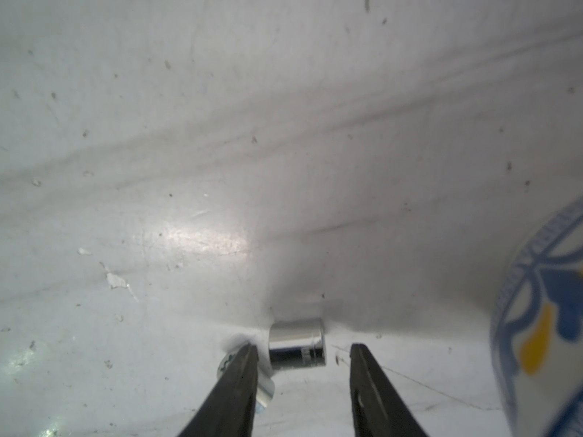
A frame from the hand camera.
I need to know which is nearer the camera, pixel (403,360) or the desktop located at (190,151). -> desktop located at (190,151)
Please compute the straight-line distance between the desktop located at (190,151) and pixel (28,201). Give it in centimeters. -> 6.4
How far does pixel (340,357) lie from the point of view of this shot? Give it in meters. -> 0.110
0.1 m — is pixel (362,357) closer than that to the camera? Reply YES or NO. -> YES.
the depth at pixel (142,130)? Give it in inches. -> 3.3
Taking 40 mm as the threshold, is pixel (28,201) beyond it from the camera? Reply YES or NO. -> YES.
